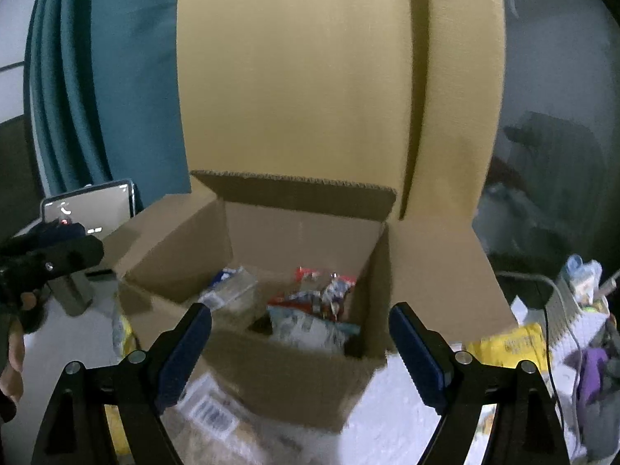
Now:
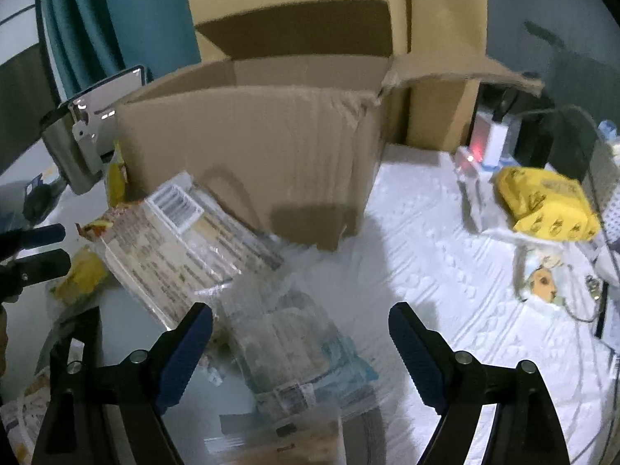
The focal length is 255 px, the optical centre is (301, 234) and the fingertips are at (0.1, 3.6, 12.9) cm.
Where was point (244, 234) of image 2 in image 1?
[273, 433]
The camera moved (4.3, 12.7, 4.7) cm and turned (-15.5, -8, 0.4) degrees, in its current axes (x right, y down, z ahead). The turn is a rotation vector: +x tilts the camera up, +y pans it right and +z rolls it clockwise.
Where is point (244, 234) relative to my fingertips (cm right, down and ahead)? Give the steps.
Same point in image 1: (273, 433)
Lens distortion: too large to triangulate
Estimated depth ≈ 17.8 cm
Right of the camera = (x − centre x) × depth / focal length = (244 − 301) × 17.8 / 255 = -4.0 cm
Down from the camera = (y − centre y) × depth / focal length = (234 − 234) × 17.8 / 255 = 0.0 cm
From the fingertips = (right, down, depth) − fingertips = (-4.0, 0.0, 17.8) − (0.1, 3.6, 12.9) = (-4.1, -3.6, 4.9) cm
Is that point where the fingertips would close? no
